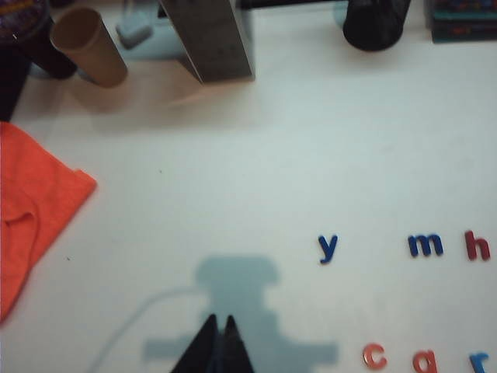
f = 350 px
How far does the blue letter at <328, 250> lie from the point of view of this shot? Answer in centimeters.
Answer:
41.3 cm.
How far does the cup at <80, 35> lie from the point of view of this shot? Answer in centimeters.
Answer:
51.4 cm.
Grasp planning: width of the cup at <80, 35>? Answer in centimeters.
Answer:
6.2 cm.
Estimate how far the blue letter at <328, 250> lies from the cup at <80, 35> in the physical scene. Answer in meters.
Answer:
0.461 m.
